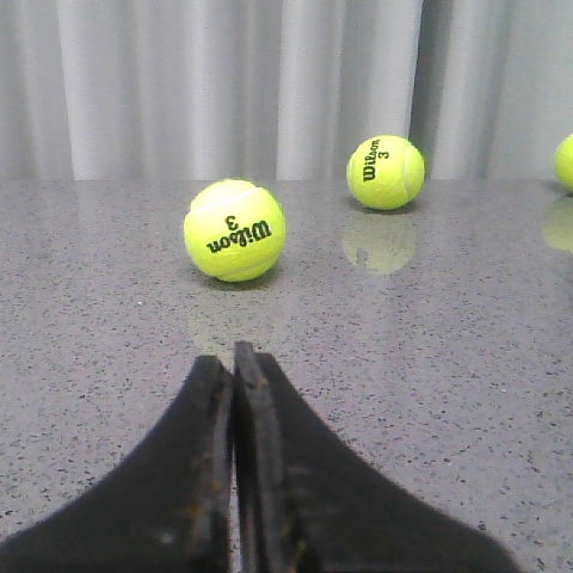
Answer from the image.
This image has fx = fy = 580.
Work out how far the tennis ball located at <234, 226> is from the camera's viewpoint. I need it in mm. 362 millimeters
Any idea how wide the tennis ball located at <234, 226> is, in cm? 6.6 centimeters
